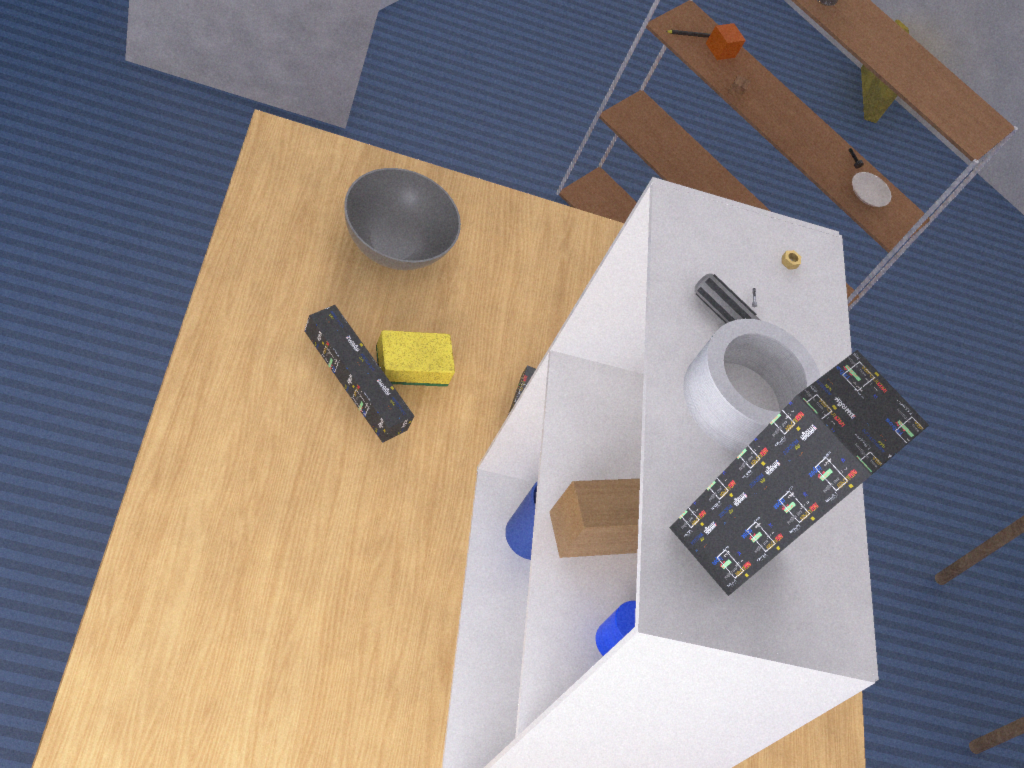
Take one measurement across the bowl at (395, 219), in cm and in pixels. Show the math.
Actual size ≈ 16.5 cm
Edge pixels: (345, 219), (459, 219)
Size in pixels = 459 - 345 = 114 px
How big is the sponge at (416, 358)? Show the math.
Actual size ≈ 10.4 cm
Edge pixels: (377, 356), (453, 360)
Size in pixels = √((453 - 377)² + (360 - 356)²) = 76 px
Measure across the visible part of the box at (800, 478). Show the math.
Actual size ≈ 6.9 cm
Edge pixels: (761, 432), (828, 511)
Size in pixels = √((828 - 761)² + (511 - 432)²) = 104 px
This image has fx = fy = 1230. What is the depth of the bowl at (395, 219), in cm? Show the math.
Depth = focal length · actual size / size in pixels = 1230 · 16.5 / 114 = 178.0 cm
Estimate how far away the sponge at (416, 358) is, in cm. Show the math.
Depth = focal length · actual size / size in pixels = 1230 · 10.4 / 76 = 168.3 cm
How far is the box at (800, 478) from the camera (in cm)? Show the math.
Depth = focal length · actual size / size in pixels = 1230 · 6.9 / 104 = 81.6 cm
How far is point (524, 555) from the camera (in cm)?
158.9
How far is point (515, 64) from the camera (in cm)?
325.3
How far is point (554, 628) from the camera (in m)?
1.225
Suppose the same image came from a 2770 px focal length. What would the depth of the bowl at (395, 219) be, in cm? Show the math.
Depth = focal length · actual size / size in pixels = 2770 · 16.5 / 114 = 400.9 cm
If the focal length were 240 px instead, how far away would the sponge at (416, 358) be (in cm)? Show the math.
Depth = focal length · actual size / size in pixels = 240 · 10.4 / 76 = 32.8 cm
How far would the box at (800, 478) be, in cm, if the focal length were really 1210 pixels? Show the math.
Depth = focal length · actual size / size in pixels = 1210 · 6.9 / 104 = 80.3 cm
